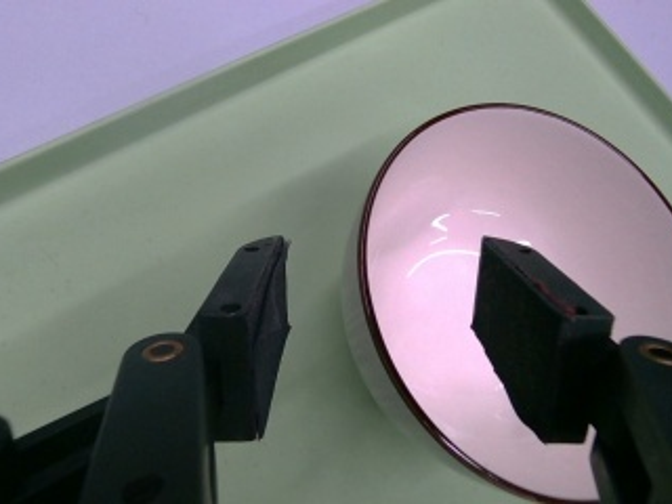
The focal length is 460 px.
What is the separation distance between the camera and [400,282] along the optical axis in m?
0.171

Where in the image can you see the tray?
(103, 242)

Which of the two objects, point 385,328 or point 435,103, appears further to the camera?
point 435,103

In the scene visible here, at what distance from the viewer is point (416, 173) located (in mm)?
153

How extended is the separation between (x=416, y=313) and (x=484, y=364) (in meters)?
0.032

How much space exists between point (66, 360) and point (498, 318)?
0.132 m

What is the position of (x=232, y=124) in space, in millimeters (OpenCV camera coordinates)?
(-43, -52, 188)

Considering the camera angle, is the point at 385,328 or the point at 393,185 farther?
the point at 385,328

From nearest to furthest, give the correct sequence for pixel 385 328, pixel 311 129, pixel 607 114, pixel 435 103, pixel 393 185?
pixel 393 185 → pixel 385 328 → pixel 311 129 → pixel 435 103 → pixel 607 114

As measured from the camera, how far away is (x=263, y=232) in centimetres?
17.7

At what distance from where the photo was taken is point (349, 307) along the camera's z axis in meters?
0.124

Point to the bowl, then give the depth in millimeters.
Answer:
(542,198), 166 millimeters

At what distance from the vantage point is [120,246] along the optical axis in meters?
0.161

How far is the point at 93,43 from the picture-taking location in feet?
0.603

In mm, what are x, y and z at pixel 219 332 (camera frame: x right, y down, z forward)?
(-19, 13, 73)

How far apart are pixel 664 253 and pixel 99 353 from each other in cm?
18.7

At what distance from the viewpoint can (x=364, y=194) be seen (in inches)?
7.67

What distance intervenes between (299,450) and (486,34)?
0.227m

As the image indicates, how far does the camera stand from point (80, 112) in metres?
0.173
